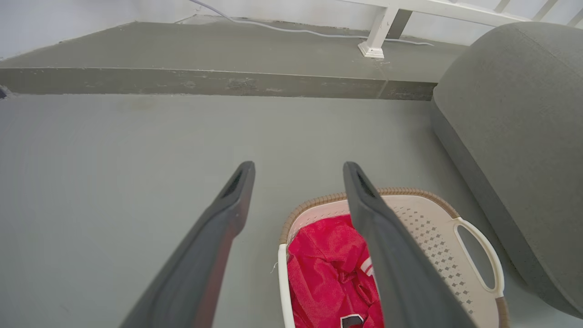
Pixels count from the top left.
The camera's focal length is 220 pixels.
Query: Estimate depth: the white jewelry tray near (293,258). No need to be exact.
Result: I don't see the white jewelry tray anywhere in the frame.
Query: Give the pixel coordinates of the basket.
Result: (437,223)
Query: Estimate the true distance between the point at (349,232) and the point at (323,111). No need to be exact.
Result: 36 centimeters
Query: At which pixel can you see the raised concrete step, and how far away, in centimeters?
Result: (218,84), 57 centimeters
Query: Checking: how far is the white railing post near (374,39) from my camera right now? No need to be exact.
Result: 67 centimeters
